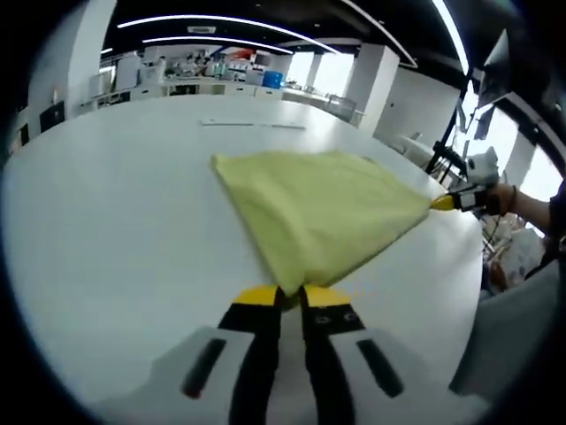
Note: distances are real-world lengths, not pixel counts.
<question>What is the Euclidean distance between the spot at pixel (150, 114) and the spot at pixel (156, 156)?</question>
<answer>~34.1 cm</answer>
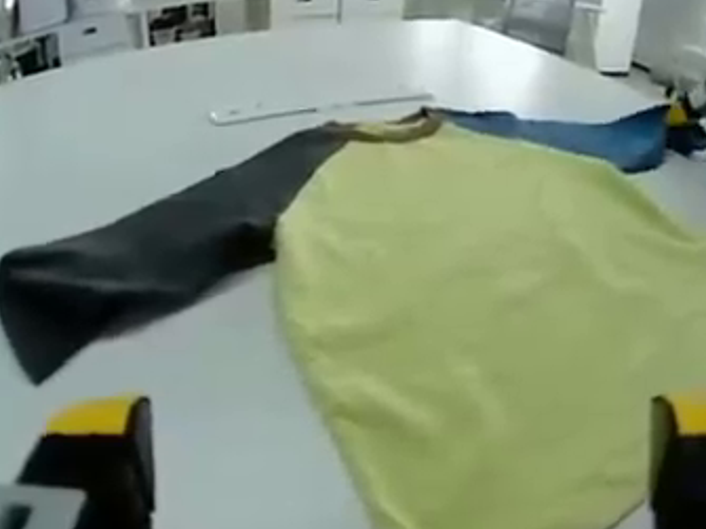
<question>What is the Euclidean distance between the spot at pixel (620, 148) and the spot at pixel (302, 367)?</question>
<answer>~43.4 cm</answer>
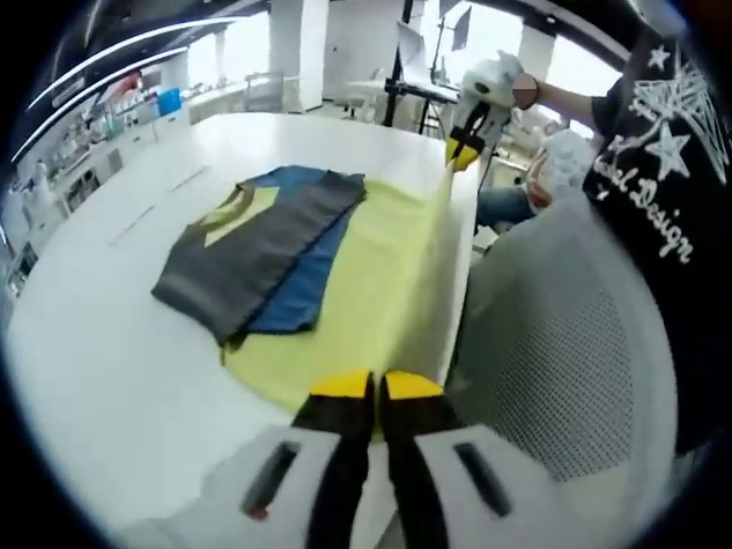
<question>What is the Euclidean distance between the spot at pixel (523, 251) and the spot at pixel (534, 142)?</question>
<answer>~450.2 cm</answer>
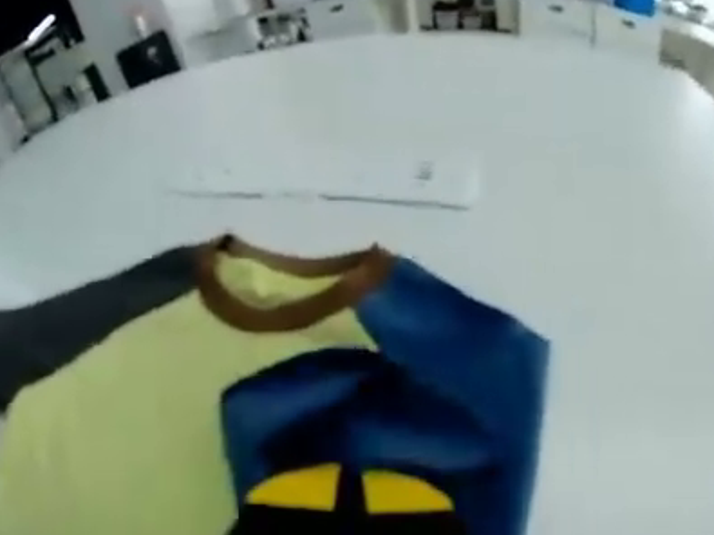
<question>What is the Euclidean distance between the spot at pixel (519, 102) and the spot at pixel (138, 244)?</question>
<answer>~43.0 cm</answer>
